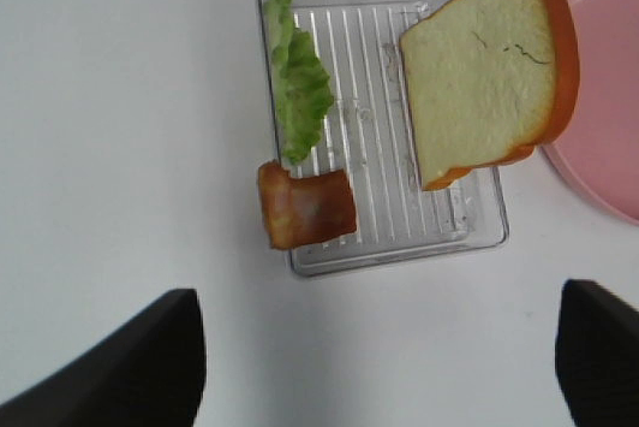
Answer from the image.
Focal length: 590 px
- fingertip offset to the bread slice at pixel (493, 63): 0.067 meters right / 0.011 meters up / 0.224 meters forward
- estimated depth of the lettuce leaf: 0.389 meters
- the lettuce leaf horizontal side vs hand: left
